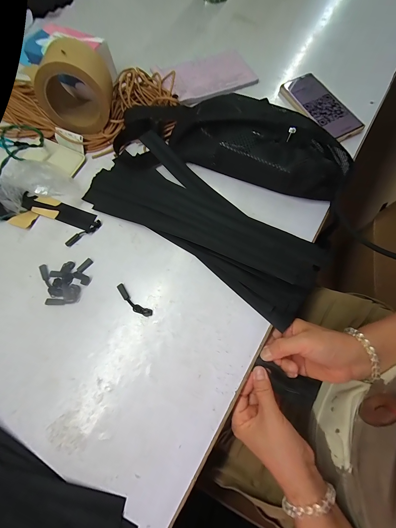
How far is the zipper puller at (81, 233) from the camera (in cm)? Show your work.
Opposite edges: (65, 245), (101, 222)
Actual span ≈ 6.6 cm
Apparent span = √((101 - 65)² + (245 - 222)²) = 43 px
Focal length ≈ 230 px
Depth = focal length · actual span / apparent span = 230 · 6.6 / 43 = 35.3 cm
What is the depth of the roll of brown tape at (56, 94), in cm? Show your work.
Opposite edges: (74, 38), (74, 132)
Actual span ≈ 15.5 cm
Apparent span = 132 - 38 = 94 px
Depth = focal length · actual span / apparent span = 230 · 15.5 / 94 = 37.9 cm
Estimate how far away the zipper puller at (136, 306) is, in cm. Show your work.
Opposite edges: (117, 285), (151, 316)
Actual span ≈ 6.4 cm
Apparent span = √((151 - 117)² + (316 - 285)²) = 46 px
Depth = focal length · actual span / apparent span = 230 · 6.4 / 46 = 32.0 cm
